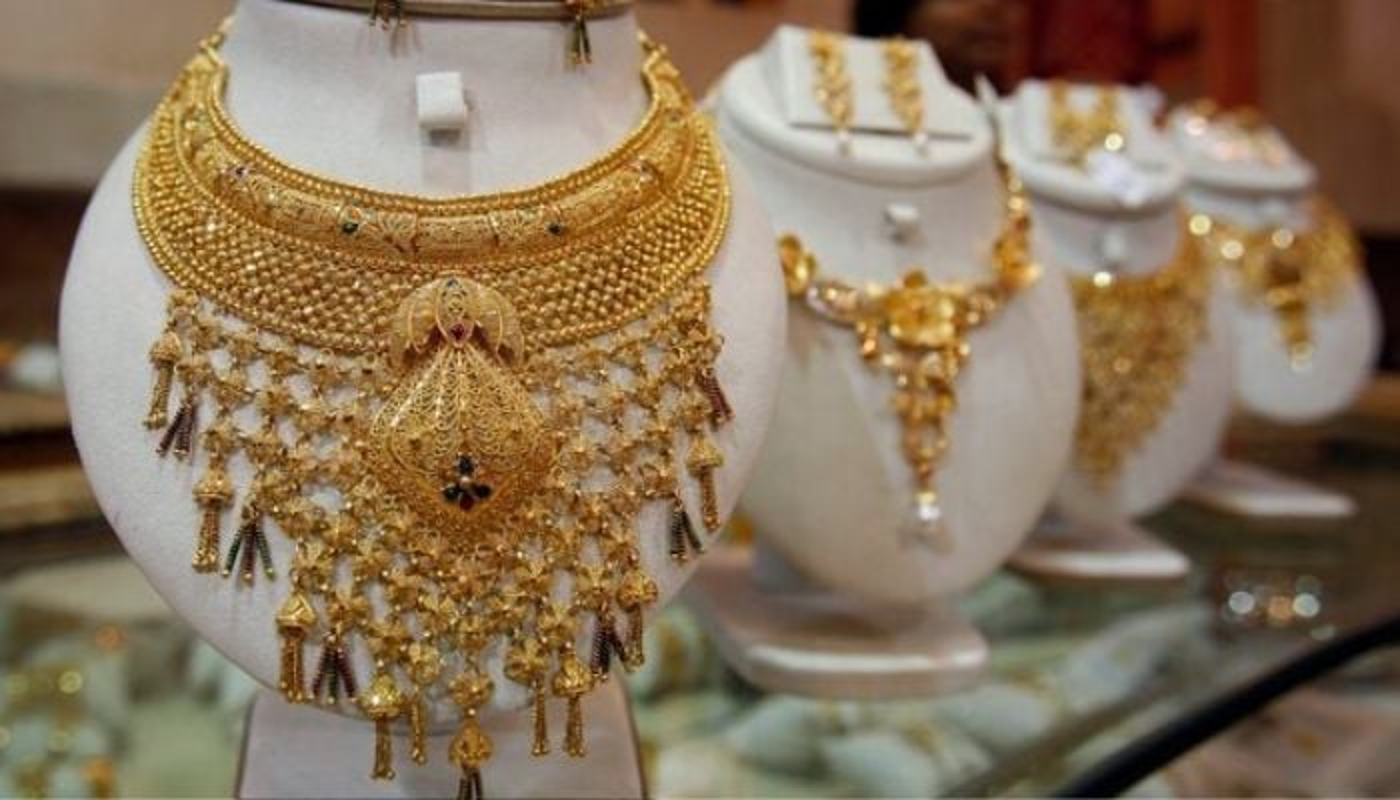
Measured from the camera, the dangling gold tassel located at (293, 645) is 660 millimeters away.
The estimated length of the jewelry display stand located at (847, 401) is 246 millimeters.
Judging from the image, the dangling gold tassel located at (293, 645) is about 31 millimeters long.
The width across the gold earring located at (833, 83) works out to 14 millimeters.
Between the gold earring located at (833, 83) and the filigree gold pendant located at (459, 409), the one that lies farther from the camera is the gold earring.
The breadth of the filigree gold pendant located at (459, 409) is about 45 millimeters.
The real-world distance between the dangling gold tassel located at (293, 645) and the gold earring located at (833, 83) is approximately 332 millimeters.
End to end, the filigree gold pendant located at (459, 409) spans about 73 millimeters.
